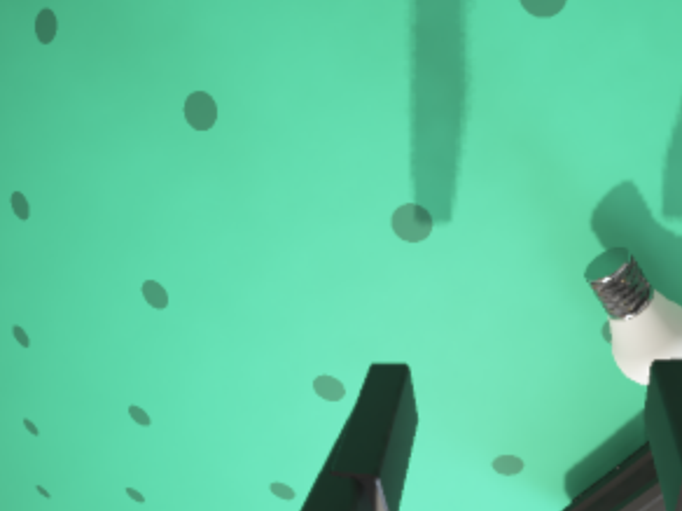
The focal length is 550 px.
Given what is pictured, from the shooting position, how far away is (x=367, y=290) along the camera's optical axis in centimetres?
14.0

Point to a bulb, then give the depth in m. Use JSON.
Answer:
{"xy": [638, 316], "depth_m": 0.104}

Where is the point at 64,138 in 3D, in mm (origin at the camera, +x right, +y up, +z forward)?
(-84, 32, 149)

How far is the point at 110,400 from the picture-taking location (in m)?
0.196

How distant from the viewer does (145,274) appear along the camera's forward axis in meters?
0.161

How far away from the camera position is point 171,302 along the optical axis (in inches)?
6.39

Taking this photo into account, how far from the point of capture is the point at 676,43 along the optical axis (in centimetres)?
9.2

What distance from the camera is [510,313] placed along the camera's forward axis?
0.432 feet

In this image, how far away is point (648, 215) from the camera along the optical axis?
11.0 centimetres

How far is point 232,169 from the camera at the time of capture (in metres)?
0.136
